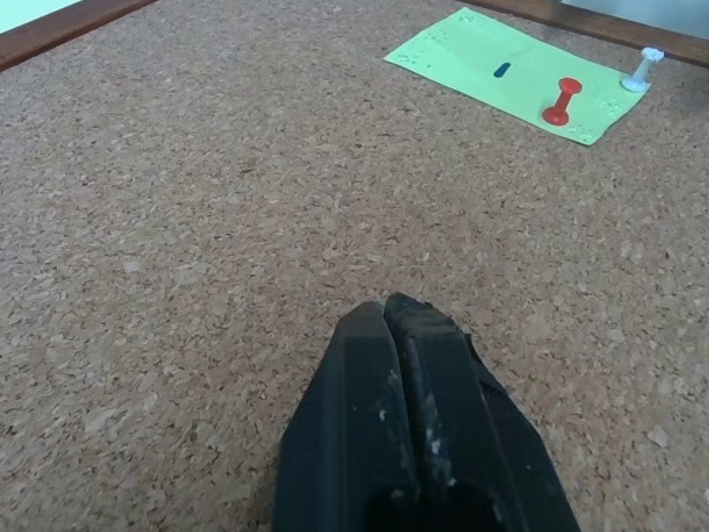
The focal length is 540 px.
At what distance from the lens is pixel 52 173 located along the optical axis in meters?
0.134

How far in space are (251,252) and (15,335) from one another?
0.163 ft

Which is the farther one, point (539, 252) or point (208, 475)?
point (539, 252)

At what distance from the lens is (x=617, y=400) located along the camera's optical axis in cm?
9.9

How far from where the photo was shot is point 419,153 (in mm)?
146

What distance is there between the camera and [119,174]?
0.135m

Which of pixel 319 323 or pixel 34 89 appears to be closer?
pixel 319 323

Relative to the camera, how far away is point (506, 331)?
10.8 centimetres

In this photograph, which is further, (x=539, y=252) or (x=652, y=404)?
(x=539, y=252)

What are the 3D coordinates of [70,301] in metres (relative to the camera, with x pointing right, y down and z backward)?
(-0.059, 0.007, -0.108)

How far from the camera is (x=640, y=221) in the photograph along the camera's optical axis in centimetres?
13.3

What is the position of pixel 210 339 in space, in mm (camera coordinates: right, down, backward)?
(-28, 15, -104)

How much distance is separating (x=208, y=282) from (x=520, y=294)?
67mm

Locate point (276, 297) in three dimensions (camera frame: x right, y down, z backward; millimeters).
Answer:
(-16, 7, -111)

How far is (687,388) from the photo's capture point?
10.2 cm

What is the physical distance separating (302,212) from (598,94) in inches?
4.29

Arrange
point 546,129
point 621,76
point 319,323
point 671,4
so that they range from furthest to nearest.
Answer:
point 671,4 > point 621,76 > point 546,129 > point 319,323

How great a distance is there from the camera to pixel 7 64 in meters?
0.167

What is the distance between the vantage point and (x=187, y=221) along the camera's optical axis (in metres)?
0.125

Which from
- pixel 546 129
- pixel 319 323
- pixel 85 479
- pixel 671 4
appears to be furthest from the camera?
pixel 671 4

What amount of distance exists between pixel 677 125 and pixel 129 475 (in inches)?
6.81

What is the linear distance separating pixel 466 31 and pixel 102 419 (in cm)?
17.6

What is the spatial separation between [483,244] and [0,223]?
11.3 centimetres
